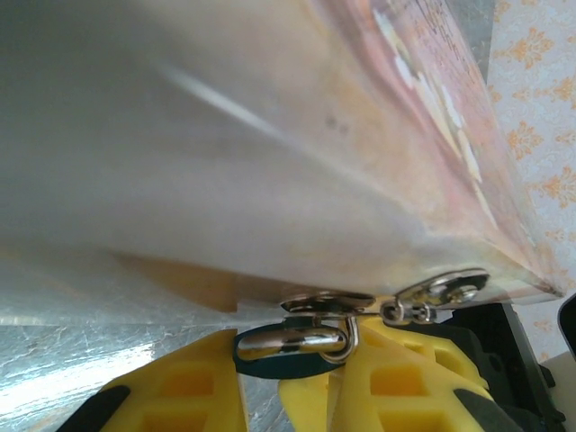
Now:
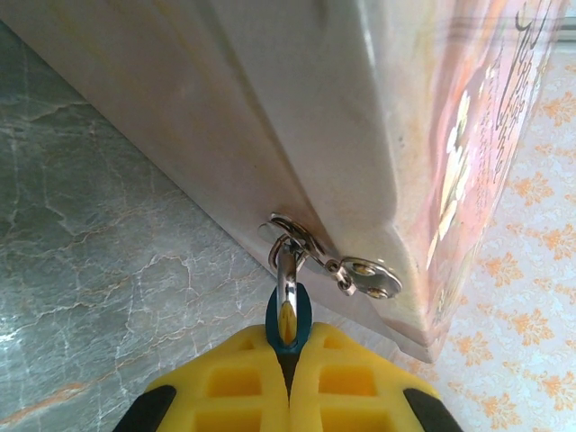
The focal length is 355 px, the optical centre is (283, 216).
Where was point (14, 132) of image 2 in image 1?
out of view
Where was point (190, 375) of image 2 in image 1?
on the gripper
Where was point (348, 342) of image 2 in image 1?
moved
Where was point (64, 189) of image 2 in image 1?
out of view
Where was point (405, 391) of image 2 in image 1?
on the gripper
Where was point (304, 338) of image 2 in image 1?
on the gripper
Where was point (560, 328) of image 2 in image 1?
out of view
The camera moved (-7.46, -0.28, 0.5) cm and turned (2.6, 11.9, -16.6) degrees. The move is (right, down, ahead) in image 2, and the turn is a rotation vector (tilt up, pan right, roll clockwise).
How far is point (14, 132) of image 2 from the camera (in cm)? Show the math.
Match in image 1: out of view, so can't triangulate
Depth by eye: about 8.3 cm
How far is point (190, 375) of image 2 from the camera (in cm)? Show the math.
Match in image 1: it moves with the camera, so can't triangulate
Depth by eye: about 6.8 cm
